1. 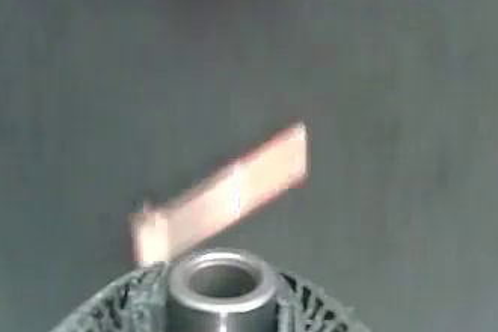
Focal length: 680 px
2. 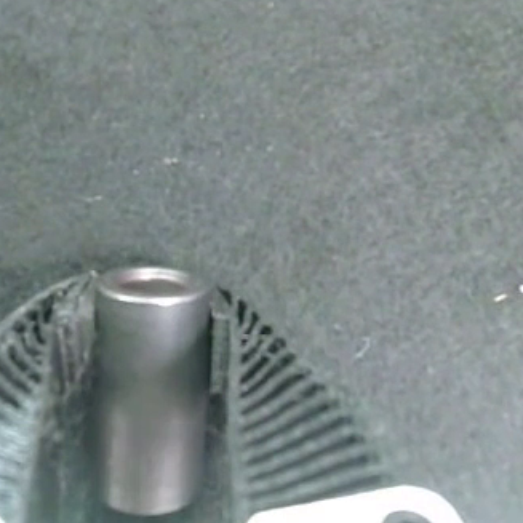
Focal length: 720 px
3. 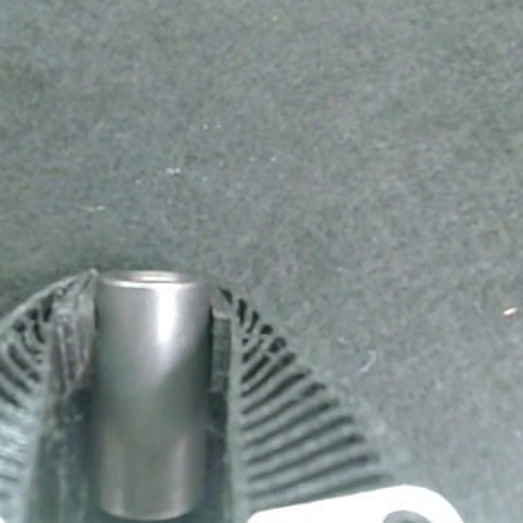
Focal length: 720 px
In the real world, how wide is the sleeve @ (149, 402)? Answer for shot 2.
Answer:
0.7 in.
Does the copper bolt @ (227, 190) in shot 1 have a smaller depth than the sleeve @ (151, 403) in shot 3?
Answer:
Nope.
